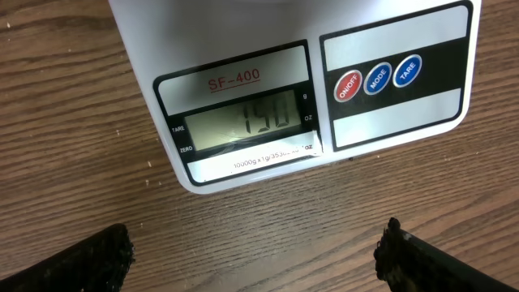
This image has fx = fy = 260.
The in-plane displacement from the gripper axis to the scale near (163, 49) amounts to 3.9 centimetres to the left and 6.1 centimetres up.
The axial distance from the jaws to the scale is 4.2 centimetres.
